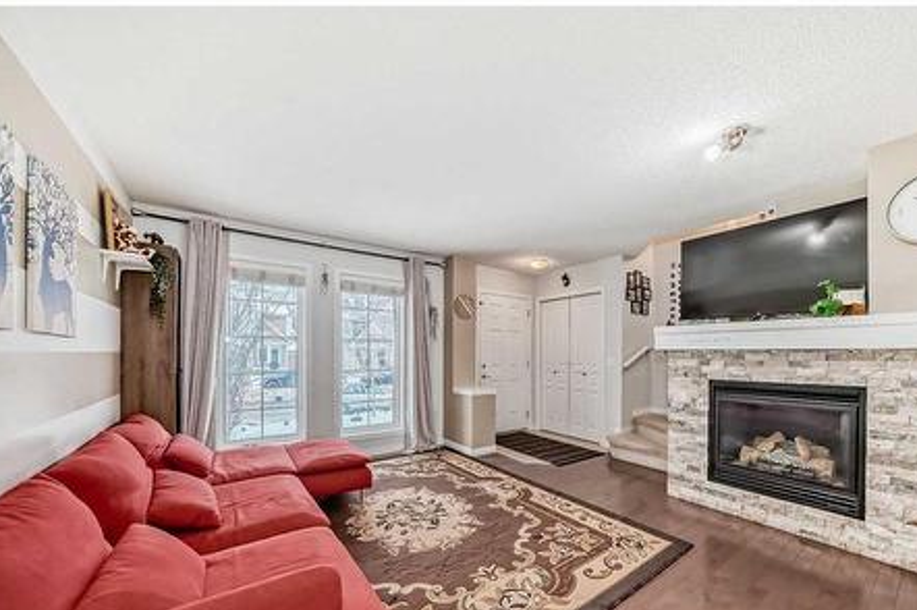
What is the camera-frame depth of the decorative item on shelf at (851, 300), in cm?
237.7
